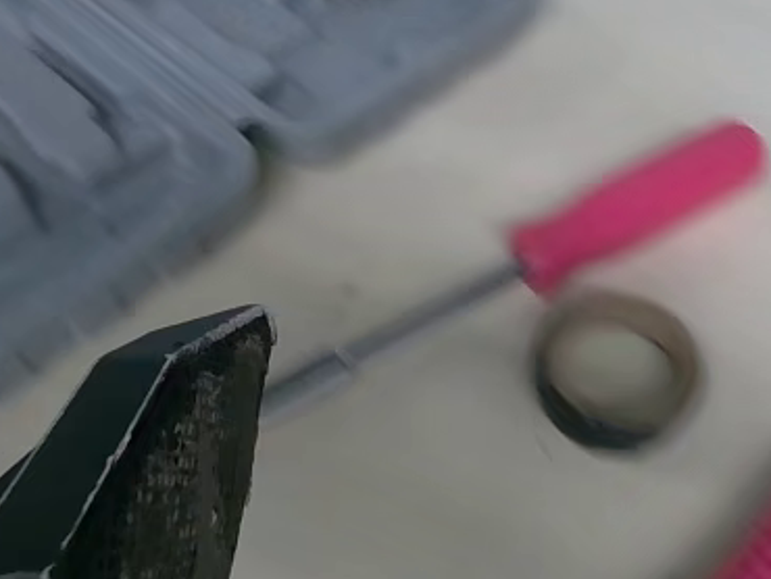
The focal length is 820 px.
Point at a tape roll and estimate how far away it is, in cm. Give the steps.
Pixel: (601, 419)
Edge pixels: (534, 371), (701, 371)
Apparent span = 701 - 534 = 167 px
True span ≈ 4.3 cm
Depth = focal length × true span / apparent span = 820 × 4.3 / 167 = 21.1 cm
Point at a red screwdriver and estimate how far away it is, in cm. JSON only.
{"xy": [674, 184], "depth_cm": 22.8}
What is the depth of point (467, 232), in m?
0.232
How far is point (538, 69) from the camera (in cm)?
27.4
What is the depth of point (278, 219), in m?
0.231
